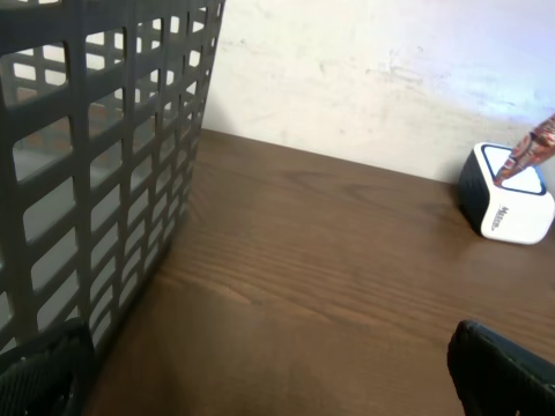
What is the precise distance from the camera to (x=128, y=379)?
249mm

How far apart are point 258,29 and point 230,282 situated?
1.256 feet

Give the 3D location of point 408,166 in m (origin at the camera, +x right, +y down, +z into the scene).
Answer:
(0.211, -0.066, 0.610)

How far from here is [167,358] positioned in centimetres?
26.7

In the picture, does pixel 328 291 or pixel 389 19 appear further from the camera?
pixel 389 19

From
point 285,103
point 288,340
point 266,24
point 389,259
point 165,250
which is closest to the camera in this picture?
point 288,340

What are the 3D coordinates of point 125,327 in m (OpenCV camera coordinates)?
(-0.116, 0.091, 0.282)

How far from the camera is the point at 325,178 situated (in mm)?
549

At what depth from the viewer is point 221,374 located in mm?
264

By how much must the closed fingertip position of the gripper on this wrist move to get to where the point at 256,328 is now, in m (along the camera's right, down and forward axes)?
(-0.014, 0.064, 0.209)

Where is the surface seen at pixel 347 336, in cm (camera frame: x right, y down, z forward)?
(5.8, 10.8, 31.4)

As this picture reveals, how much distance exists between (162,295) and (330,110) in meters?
0.40

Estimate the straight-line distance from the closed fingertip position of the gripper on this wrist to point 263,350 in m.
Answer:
0.21

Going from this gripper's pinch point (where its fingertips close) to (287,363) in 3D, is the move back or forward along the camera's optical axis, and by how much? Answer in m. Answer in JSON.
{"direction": "forward", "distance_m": 0.187}

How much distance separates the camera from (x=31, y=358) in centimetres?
7.3

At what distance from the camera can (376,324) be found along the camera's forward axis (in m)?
0.33

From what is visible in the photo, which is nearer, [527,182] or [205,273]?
[205,273]

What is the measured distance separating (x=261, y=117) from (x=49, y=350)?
560 mm

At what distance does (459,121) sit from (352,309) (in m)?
0.37

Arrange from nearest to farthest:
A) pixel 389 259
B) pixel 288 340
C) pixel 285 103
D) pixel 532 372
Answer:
1. pixel 532 372
2. pixel 288 340
3. pixel 389 259
4. pixel 285 103

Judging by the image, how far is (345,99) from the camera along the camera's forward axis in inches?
22.55

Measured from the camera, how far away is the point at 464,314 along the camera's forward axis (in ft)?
1.19

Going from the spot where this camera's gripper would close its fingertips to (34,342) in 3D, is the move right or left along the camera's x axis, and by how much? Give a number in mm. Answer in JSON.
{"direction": "left", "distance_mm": 47}

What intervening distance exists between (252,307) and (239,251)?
74 mm

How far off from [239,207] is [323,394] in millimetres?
238

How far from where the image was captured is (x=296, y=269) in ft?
1.22

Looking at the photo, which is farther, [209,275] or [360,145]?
[360,145]
